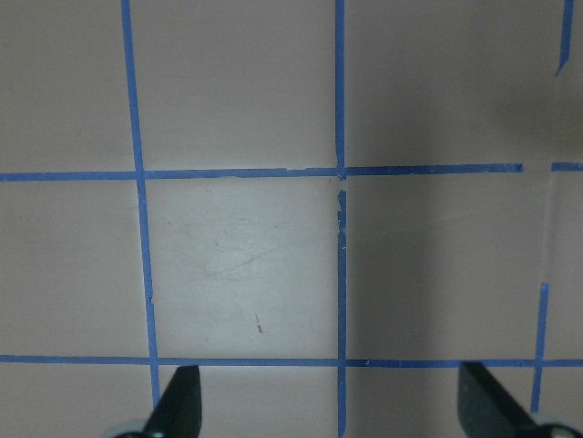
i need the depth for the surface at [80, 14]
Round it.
19 inches.
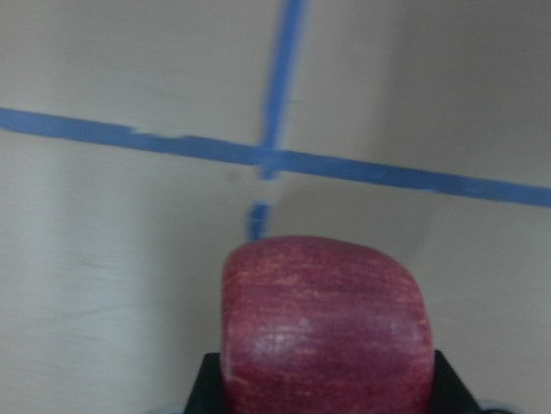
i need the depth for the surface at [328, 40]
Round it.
8 inches.
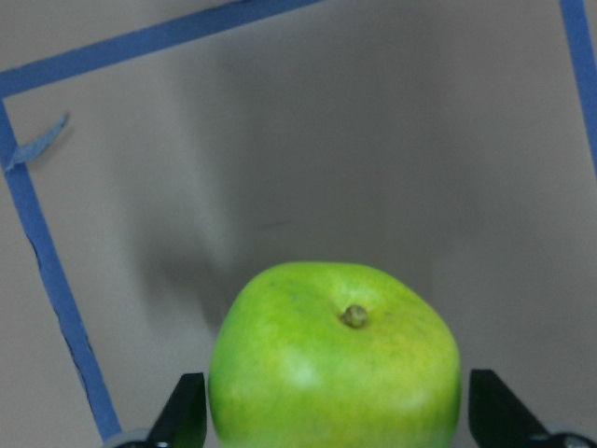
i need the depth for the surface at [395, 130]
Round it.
7 inches.
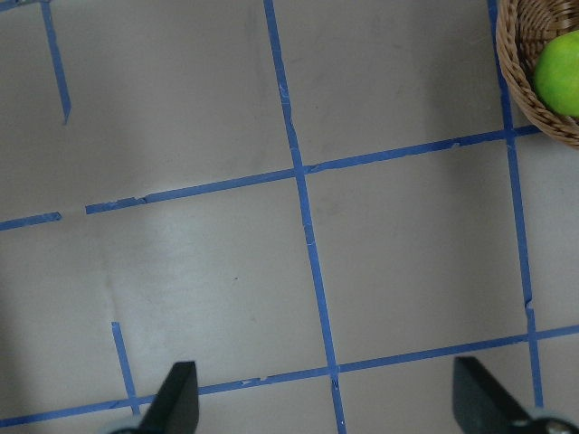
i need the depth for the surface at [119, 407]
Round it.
20 inches.
